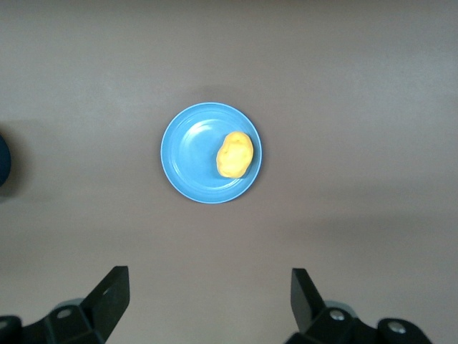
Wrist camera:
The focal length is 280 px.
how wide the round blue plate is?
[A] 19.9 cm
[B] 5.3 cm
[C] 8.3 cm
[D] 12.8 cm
[A] 19.9 cm
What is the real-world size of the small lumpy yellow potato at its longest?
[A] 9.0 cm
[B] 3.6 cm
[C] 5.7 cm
[A] 9.0 cm
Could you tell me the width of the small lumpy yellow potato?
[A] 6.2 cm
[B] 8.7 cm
[A] 6.2 cm
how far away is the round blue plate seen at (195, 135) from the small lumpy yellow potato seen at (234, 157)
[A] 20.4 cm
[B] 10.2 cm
[B] 10.2 cm
